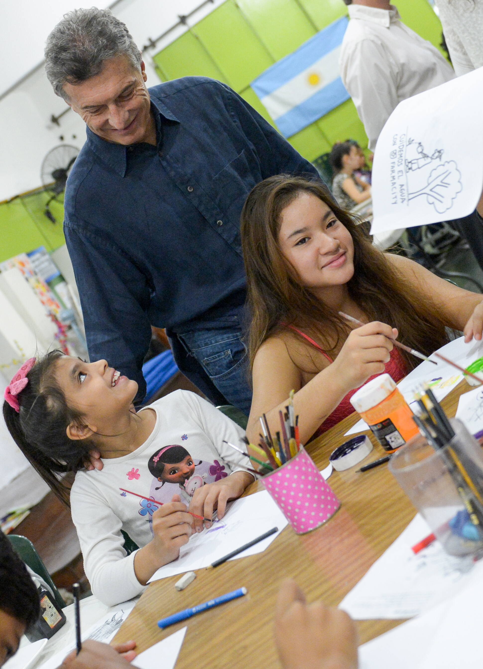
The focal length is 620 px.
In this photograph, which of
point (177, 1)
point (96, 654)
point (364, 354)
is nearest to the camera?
point (96, 654)

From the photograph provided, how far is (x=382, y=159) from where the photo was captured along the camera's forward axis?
1052 millimetres

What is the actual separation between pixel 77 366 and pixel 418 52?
177 cm

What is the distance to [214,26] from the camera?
21.0ft

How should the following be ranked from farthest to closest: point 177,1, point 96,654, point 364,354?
point 177,1 → point 364,354 → point 96,654

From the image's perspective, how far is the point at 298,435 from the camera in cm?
95

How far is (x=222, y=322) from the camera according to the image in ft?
6.01

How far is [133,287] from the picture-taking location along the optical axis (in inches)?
71.9

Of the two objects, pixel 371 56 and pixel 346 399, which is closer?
pixel 346 399

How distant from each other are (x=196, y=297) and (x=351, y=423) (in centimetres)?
75

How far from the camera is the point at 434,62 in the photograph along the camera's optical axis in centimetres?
236

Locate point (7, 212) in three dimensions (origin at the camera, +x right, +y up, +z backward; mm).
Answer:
(-2191, 1141, -5828)

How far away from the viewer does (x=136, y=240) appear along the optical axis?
5.86 ft

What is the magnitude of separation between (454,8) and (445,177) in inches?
49.7

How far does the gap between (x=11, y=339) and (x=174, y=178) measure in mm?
4195

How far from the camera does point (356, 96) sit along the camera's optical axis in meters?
2.44

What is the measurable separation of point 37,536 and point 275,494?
2959 mm

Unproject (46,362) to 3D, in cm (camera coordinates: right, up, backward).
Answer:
(-52, -7, -166)

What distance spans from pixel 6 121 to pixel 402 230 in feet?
13.8

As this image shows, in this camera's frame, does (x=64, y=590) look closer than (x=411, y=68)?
No

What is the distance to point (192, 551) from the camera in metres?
1.11

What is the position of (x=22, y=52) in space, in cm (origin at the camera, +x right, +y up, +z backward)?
(-197, 253, -557)

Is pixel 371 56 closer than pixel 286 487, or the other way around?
pixel 286 487
